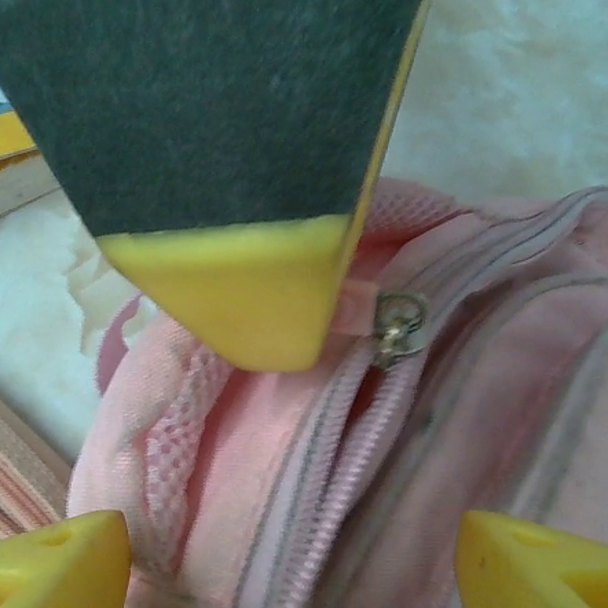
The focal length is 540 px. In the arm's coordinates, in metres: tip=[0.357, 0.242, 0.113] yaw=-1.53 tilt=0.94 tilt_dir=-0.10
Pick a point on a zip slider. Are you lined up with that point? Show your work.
Zip slider: at (399, 328)
Where the gripper would land if lowered straight down: (290, 543)
Offset right in the picture ≈ 0.019 m
Offset up in the picture ≈ 0.037 m
Picture right, in the arm's axes = (cos(yaw), sin(yaw)) = (cos(-1.53), sin(-1.53)) = (0.041, -0.999)
Picture up, in the arm's axes = (-sin(yaw), cos(yaw)) = (0.999, 0.041)
Move = offset right · picture right + offset up · picture up = 0.019 · (0.041, -0.999) + 0.037 · (0.999, 0.041) = (0.038, -0.017) m
New position = tip + move = (0.357, 0.242) + (0.038, -0.017) = (0.395, 0.225) m
Distance to move = √(0.038² + (-0.017)²) = 0.042 m
Lined up (within 0.02 m)? 0.042 ≥ 0.02, so no
